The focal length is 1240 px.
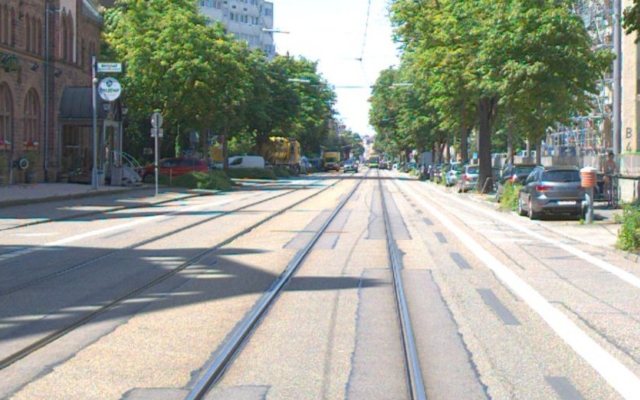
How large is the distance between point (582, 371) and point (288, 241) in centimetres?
1350

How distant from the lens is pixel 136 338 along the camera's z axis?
1067 centimetres

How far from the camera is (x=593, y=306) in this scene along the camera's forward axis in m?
13.1

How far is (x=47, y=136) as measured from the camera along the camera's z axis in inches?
2212

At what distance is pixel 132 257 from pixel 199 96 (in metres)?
54.0

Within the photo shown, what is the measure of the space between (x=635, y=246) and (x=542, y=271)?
160 inches

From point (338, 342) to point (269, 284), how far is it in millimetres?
4957

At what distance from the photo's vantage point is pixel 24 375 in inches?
346

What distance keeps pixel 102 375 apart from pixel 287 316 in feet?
11.6

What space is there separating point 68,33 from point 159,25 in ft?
31.4

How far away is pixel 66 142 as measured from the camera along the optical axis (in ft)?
195

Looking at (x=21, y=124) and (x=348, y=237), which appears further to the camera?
(x=21, y=124)

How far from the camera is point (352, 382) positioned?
865cm

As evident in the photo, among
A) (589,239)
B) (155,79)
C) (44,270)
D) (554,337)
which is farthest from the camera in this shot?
(155,79)

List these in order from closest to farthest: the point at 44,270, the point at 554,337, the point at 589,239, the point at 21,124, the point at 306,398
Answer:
the point at 306,398
the point at 554,337
the point at 44,270
the point at 589,239
the point at 21,124

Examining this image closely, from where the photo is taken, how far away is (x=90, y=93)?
57.3 meters

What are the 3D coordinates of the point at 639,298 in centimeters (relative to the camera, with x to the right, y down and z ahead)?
(368, 109, 1411)

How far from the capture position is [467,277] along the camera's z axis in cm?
1618

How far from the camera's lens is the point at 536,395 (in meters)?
8.13

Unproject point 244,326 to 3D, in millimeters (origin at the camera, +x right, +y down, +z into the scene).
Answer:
(-698, 1108, 11583)

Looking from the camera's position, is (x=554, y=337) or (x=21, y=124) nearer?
(x=554, y=337)

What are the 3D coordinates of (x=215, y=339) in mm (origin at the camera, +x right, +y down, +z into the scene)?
(-867, 1108, 10516)

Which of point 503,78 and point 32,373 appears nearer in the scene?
point 32,373
